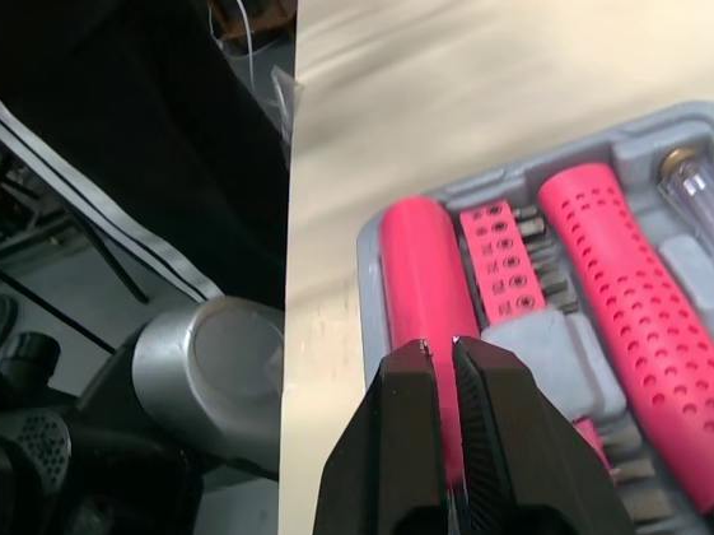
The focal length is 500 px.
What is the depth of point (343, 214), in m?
0.213
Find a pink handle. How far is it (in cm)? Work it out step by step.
Location: (687, 400)
Edges: (614, 359), (696, 318)
Size in the image = √((696 − 614)² + (359 − 318)²) = 92 px
True size ≈ 2.1 cm
Depth = focal length × true size ÷ size in the image = 500 × 2.1 ÷ 92 = 11.4 cm
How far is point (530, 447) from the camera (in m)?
0.064
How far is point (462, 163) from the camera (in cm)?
20.5
